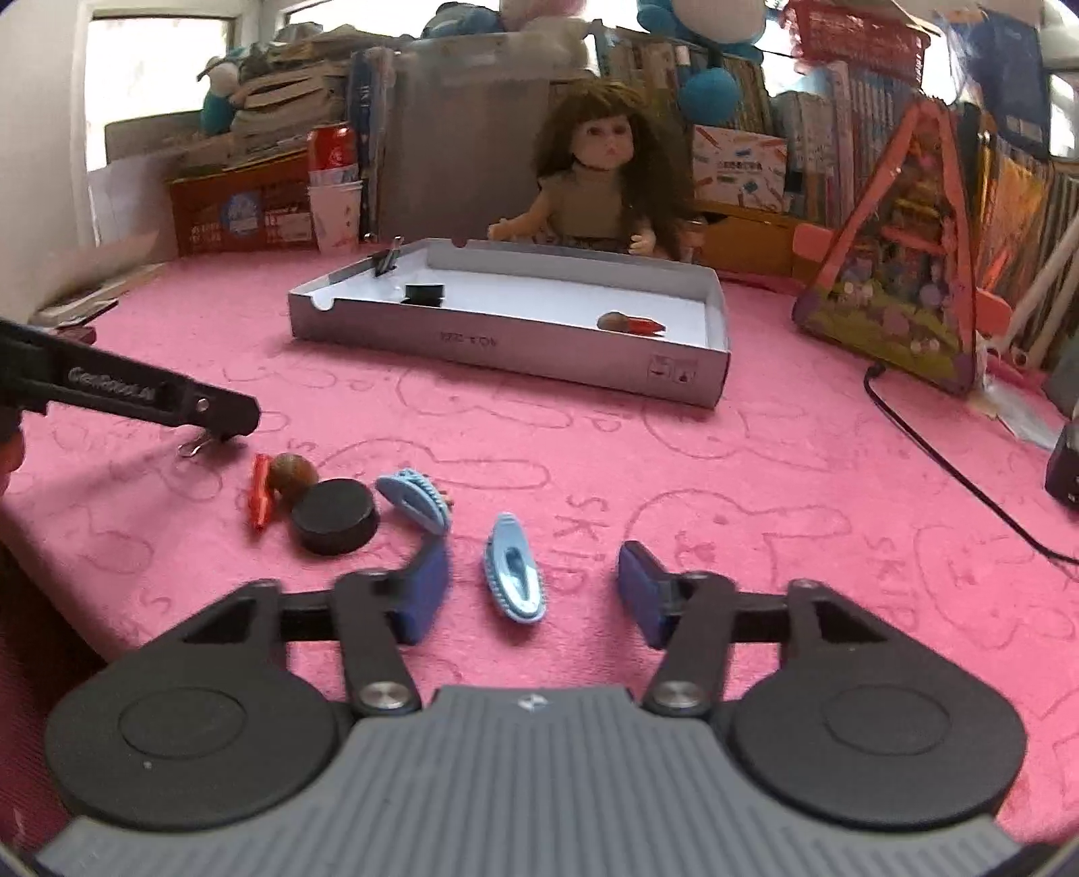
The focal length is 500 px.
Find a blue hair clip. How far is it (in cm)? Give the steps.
Pixel: (514, 569)
Edge pixels: (486, 580), (534, 562)
Span in the image = √((534 − 486)² + (580 − 562)²) = 51 px
Physical span ≈ 1.7 cm
Depth = focal length × physical span / span in the image = 500 × 1.7 / 51 = 16.7 cm
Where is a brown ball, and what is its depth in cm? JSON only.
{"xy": [292, 474], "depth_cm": 18.5}
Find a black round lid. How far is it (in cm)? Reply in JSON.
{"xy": [336, 515], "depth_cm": 17.7}
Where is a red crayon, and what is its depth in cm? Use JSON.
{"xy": [260, 501], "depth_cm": 17.8}
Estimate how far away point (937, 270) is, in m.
0.310
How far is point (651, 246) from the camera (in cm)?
47.0
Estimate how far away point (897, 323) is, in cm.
34.5
